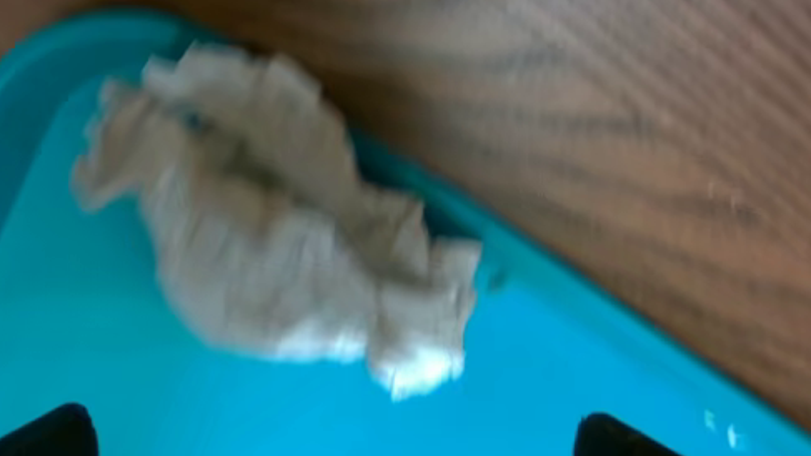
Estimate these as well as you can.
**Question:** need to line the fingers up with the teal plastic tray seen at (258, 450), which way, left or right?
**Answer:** left

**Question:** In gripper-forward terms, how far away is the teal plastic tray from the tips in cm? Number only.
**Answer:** 8.3

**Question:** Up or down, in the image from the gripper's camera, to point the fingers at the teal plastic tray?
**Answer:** down

